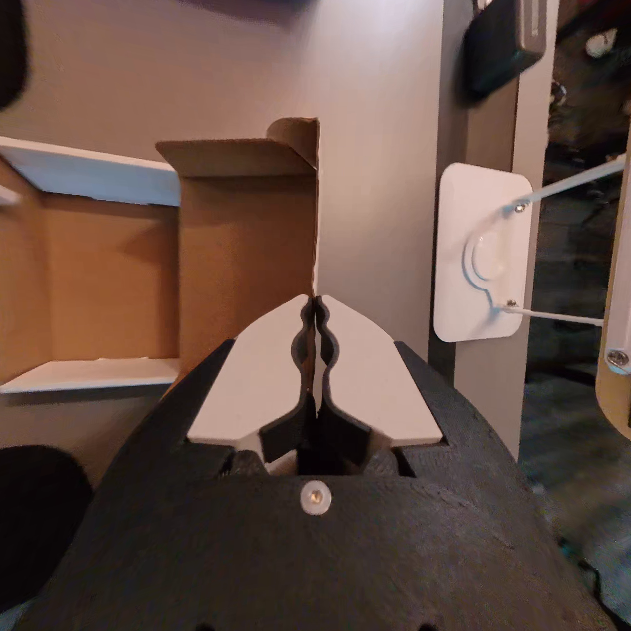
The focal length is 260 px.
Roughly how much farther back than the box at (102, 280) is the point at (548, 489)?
Approx. 1.519 meters
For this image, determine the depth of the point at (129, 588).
Approx. 0.040 meters
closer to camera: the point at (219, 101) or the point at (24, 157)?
The point at (24, 157)
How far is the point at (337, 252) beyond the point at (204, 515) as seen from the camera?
Approx. 0.247 meters
